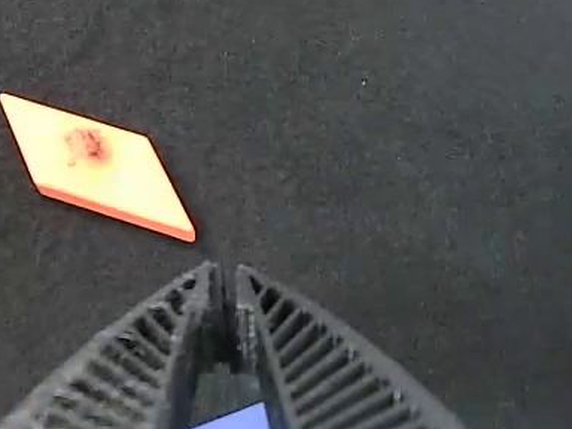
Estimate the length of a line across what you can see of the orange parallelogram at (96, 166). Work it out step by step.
Physical size: about 2.6 cm
Opposite edges: (84, 208), (110, 125)
Size in pixels = sqrt((110 - 84)^2 + (208 - 125)^2) = 87 px
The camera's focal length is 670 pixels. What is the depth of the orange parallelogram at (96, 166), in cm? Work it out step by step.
Depth = focal length * physical size / size in pixels = 670 * 2.6 / 87 = 20.0 cm
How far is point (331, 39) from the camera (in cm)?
23.9
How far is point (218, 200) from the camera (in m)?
0.205
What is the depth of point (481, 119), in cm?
22.7
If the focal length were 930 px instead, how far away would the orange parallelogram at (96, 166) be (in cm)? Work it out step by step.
Depth = focal length * physical size / size in pixels = 930 * 2.6 / 87 = 27.8 cm
